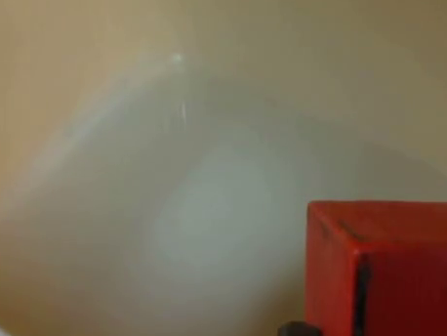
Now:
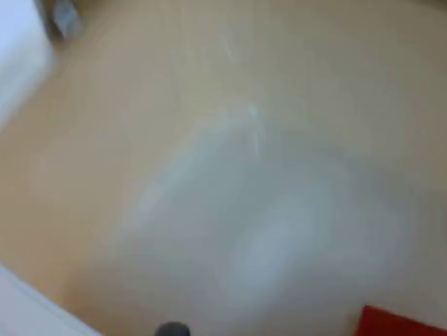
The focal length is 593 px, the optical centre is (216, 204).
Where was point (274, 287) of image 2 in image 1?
[203, 253]
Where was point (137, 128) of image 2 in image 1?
[34, 62]
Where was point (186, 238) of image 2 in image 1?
[99, 199]
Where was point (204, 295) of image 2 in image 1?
[119, 264]
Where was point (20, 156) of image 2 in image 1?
out of view
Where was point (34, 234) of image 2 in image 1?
out of view
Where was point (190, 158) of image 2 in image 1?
[104, 108]
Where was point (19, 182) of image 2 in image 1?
out of view
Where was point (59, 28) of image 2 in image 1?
out of view
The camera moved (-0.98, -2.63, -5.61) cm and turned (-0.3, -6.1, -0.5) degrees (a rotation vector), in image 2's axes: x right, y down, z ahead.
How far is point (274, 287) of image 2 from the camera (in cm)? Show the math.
In image 1: (203, 253)
Lens distortion: small
With the camera's turn undone = (203, 253) rotated by (0.3, 6.1, 0.5) degrees = (266, 250)
Disparity in y = 250 − 287 = -37 px
Pixels from centre = 250 − 204 = 46 px
Depth = (focal length × move down − pixels from centre × move ahead) ÷ disparity = (593 × (-2.63) − 46 × (-5.61)) ÷ (-37) = (-1559.59 − (-258.06)) ÷ (-37) = -1301.53 ÷ (-37) = 35.2 cm
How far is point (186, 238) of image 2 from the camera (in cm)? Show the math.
In image 1: (99, 199)
Lens distortion: small
With the camera's turn undone = (99, 199) rotated by (0.3, 6.1, 0.5) degrees = (164, 195)
Disparity in y = 195 − 238 = -43 px
Pixels from centre = 195 − 204 = -9 px
Depth = (focal length × move down − pixels from centre × move ahead) ÷ disparity = (593 × (-2.63) − (-9) × (-5.61)) ÷ (-43) = (-1559.59 − 50.49) ÷ (-43) = -1610.08 ÷ (-43) = 37.4 cm
